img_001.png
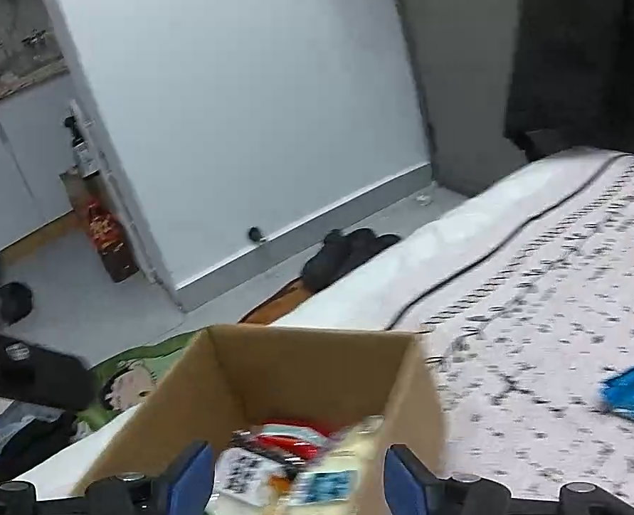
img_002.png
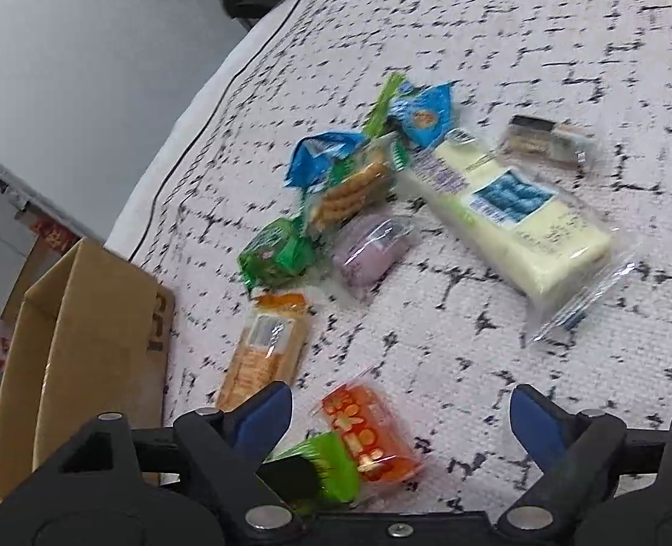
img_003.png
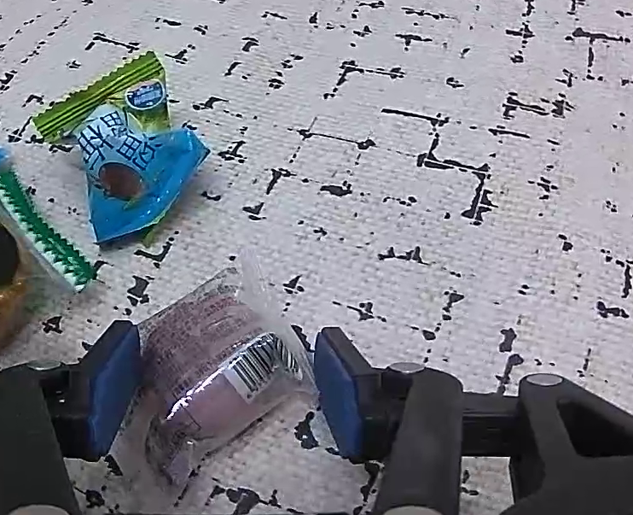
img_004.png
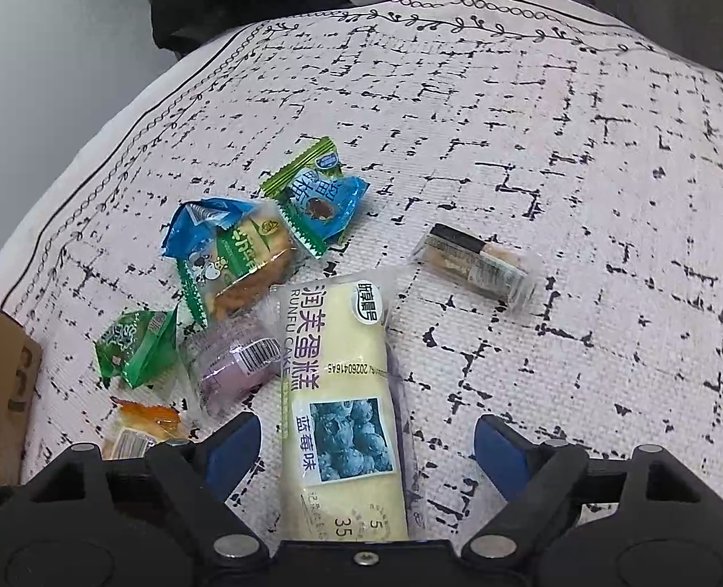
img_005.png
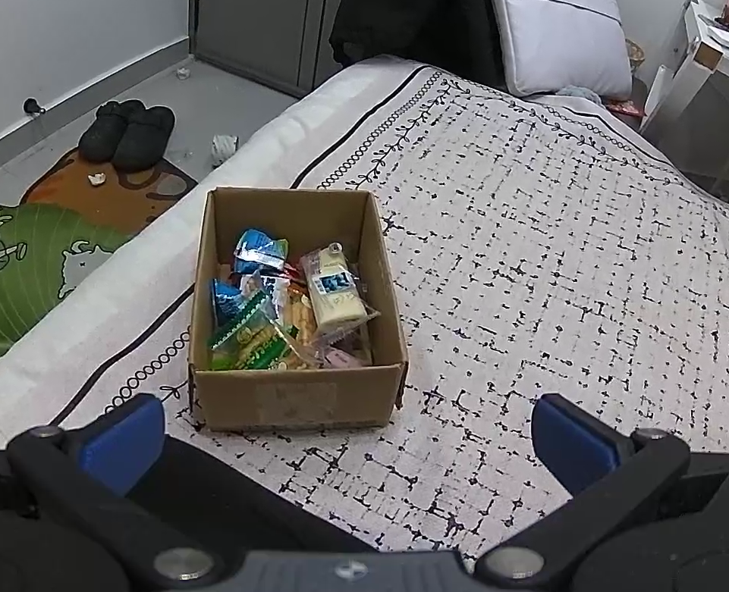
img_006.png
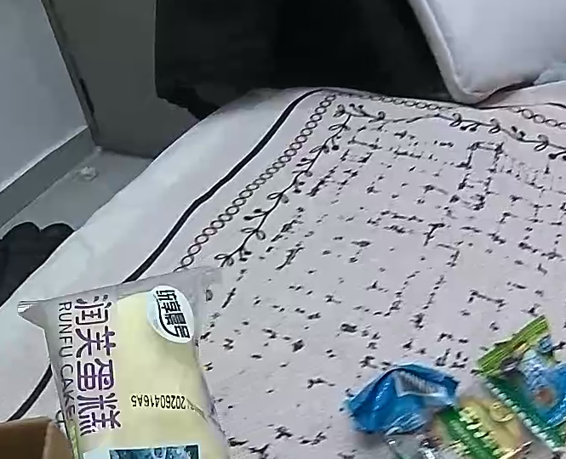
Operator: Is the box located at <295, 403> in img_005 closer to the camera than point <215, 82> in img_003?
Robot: No
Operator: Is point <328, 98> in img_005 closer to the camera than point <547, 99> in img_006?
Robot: No
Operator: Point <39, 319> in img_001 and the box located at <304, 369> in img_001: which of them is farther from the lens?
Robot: Point <39, 319> in img_001
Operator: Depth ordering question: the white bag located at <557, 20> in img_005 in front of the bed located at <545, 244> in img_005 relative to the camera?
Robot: No
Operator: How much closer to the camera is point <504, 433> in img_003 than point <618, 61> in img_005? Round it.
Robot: 0.86 m
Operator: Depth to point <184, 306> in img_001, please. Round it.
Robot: Around 1.42 m
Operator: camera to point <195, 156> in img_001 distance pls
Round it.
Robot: Around 1.33 m
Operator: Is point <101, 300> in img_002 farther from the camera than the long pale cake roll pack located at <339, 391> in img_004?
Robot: Yes
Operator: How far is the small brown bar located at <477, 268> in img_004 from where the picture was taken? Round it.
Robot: Around 0.18 m
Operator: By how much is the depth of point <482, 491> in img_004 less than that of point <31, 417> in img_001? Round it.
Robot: 1.04 m
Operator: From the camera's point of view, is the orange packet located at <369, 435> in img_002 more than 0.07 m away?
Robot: Yes
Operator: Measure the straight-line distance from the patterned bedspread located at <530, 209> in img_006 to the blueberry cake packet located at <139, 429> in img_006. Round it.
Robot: Around 0.40 m
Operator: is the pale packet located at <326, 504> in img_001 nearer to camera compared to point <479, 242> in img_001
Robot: Yes
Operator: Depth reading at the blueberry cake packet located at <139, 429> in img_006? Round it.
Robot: Around 0.13 m
